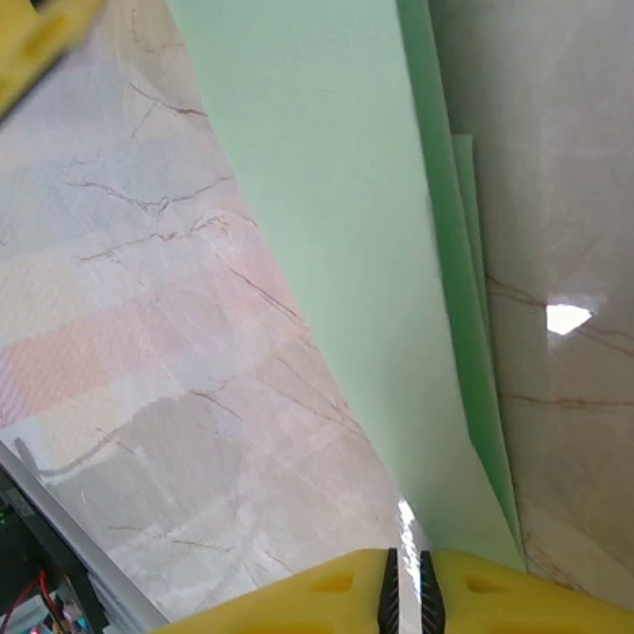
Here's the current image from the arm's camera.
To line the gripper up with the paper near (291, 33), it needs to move 1.4 cm left.
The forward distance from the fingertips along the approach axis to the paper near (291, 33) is 1.0 cm.
